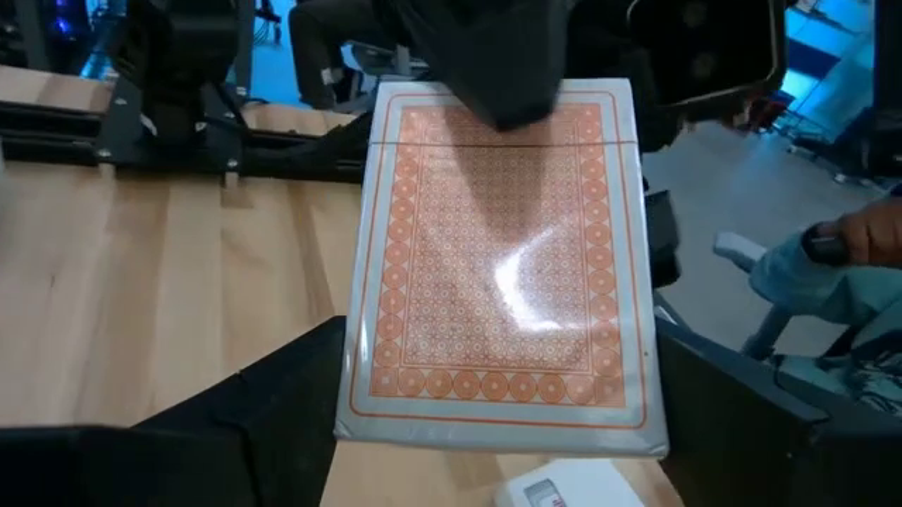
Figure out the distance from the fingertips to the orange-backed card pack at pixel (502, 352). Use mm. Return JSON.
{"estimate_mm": 18}

